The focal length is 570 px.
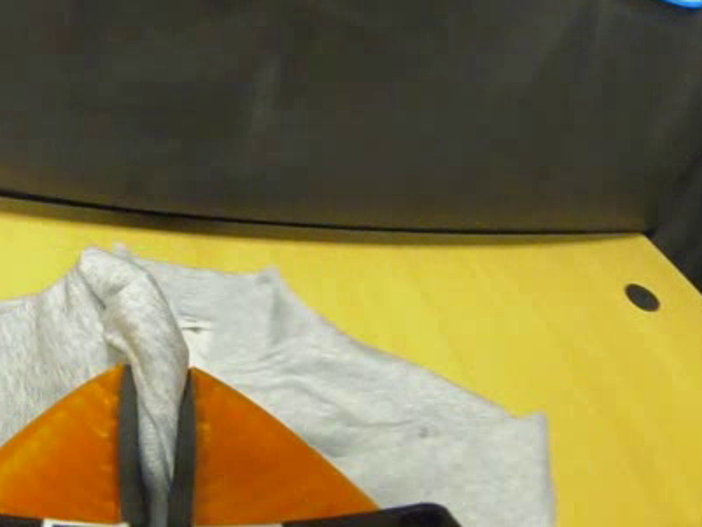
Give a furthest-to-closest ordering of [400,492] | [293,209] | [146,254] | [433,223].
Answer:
[433,223]
[293,209]
[146,254]
[400,492]

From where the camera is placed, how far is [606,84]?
0.543 meters

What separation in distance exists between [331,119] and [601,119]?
1.116ft

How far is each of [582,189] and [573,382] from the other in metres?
0.300

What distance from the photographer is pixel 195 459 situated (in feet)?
0.364

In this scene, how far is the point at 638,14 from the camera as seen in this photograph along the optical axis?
1.597ft

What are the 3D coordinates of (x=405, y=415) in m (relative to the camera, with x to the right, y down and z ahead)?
(0.041, 0.114, 0.361)

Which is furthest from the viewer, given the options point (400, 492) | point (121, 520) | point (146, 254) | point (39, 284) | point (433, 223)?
point (433, 223)

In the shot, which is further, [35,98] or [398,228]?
[398,228]

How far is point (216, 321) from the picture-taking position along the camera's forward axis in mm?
394

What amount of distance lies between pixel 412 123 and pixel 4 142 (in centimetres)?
34.8

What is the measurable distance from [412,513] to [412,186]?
47.3 cm

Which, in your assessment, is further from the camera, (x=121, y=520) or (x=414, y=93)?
(x=414, y=93)

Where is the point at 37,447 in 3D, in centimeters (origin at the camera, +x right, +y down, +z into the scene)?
(-6.0, 4.8, 10.1)

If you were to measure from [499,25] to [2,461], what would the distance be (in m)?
0.476

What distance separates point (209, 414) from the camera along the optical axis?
129mm

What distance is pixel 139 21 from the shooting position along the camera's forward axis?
326 mm

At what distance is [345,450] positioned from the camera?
12.87 inches

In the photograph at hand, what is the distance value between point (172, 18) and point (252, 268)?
0.795ft

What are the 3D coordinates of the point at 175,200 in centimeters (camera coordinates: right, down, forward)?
(-15.2, -6.1, 46.7)

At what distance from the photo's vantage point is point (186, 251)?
1.513ft

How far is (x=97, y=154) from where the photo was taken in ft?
1.329

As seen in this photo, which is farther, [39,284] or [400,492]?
[39,284]
